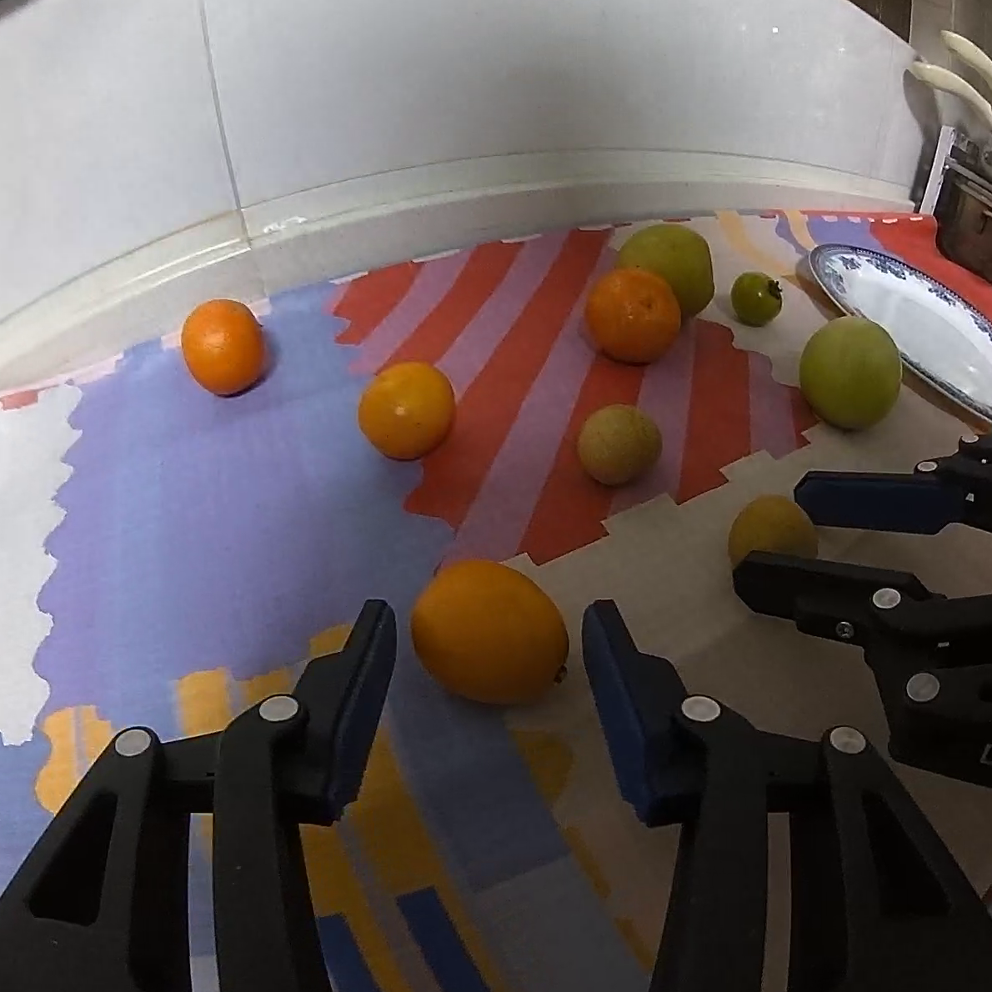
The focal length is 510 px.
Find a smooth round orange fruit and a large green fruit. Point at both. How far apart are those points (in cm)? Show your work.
Smooth round orange fruit: pixel (403, 414), depth ≈ 16.0 cm
Large green fruit: pixel (849, 361), depth ≈ 16.5 cm
Gap in the image plane ≈ 17.3 cm
Depth gap = 16.5 - 16.0 = 0.5 cm
Distance = sqrt(gap in the image plane^2 + depth gap^2) = sqrt(17.3^2 + 0.5^2) = 17.3 cm
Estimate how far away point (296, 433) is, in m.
0.187
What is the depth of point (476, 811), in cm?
10.2
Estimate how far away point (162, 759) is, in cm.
6.3
